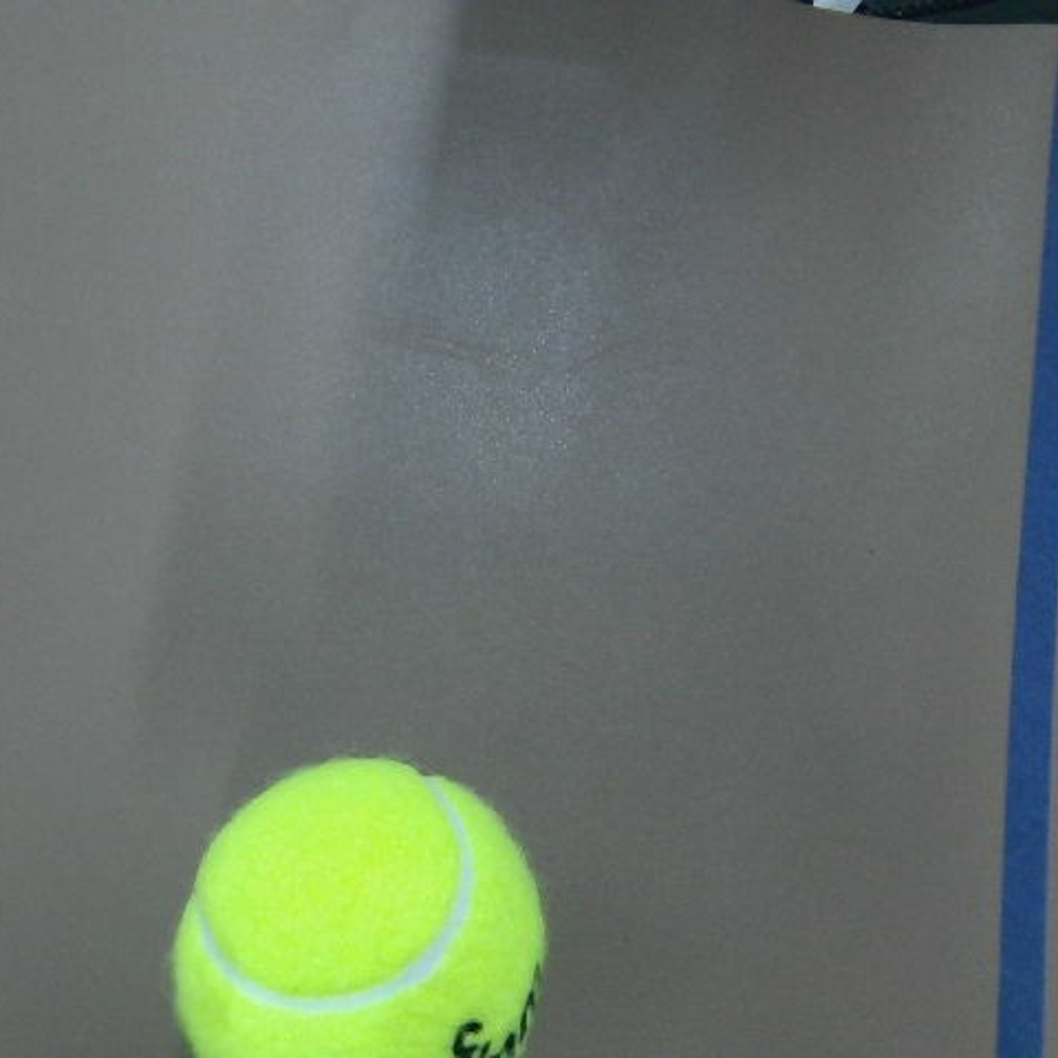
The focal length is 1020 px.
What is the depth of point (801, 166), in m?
0.272
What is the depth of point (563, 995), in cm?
22.5
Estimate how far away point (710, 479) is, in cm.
25.3
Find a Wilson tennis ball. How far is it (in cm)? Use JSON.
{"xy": [360, 924], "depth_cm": 17.0}
